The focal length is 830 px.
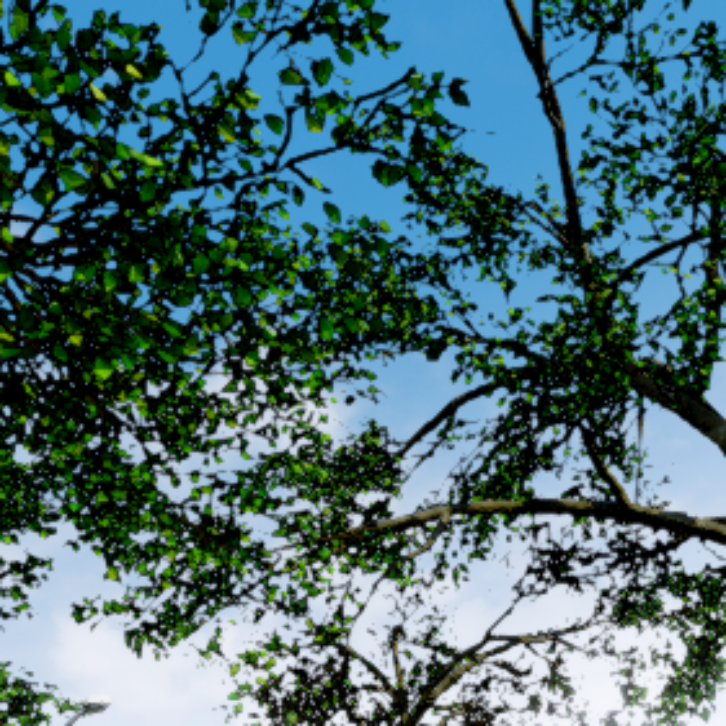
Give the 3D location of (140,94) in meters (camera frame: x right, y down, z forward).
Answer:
(-2.08, -2.51, 8.47)

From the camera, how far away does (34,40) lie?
13.5ft

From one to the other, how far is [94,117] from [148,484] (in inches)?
202

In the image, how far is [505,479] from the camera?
2145cm

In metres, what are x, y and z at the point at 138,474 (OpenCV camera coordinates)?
(-2.23, 1.18, 8.50)

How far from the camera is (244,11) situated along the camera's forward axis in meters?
4.81

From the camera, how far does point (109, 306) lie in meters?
4.99

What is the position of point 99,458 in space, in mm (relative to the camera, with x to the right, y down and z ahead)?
(-2590, 1009, 8433)

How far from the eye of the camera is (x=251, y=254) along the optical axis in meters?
4.99

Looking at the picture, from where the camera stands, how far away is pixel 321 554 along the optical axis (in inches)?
592

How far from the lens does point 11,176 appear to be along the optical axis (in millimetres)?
4573

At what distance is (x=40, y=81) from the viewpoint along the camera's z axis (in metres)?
4.03

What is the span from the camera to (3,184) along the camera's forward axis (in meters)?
4.26
